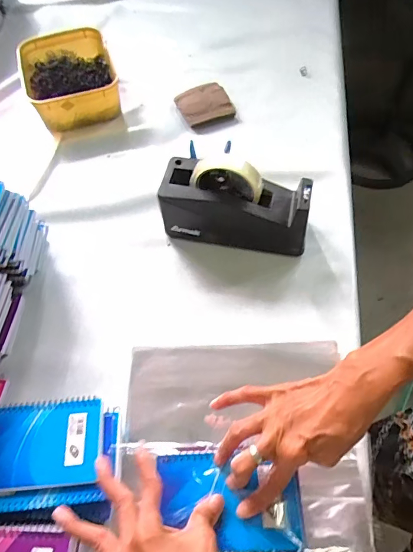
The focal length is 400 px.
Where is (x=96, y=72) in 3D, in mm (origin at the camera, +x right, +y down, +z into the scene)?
(-214, -394, 769)

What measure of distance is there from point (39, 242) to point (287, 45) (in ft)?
2.14

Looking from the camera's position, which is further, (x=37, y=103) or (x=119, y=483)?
(x=37, y=103)

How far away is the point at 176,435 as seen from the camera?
1.480 ft

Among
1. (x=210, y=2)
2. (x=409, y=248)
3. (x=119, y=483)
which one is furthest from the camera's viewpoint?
(x=409, y=248)

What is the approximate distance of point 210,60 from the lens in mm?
832

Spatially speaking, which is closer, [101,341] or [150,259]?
[101,341]

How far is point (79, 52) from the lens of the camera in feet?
2.64

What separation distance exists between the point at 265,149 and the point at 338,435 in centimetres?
50.7

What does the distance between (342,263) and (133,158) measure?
1.300ft

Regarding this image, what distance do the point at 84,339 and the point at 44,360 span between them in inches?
2.13

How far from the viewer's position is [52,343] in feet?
1.68

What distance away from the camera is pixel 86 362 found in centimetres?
50.5

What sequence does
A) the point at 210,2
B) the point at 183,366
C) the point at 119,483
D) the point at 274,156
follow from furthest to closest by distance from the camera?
the point at 210,2 → the point at 274,156 → the point at 183,366 → the point at 119,483

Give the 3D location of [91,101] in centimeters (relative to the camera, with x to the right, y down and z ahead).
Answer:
(-20.3, -30.6, 69.6)

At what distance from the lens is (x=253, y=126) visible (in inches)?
28.03

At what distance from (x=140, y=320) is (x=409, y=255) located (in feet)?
4.68

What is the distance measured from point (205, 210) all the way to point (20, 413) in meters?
0.32

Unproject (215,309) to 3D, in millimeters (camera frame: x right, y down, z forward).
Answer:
(11, 45, 529)

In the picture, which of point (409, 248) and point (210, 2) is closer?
point (210, 2)

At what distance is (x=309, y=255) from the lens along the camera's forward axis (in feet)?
1.86

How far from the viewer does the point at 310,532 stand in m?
0.40

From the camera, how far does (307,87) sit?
0.78 m
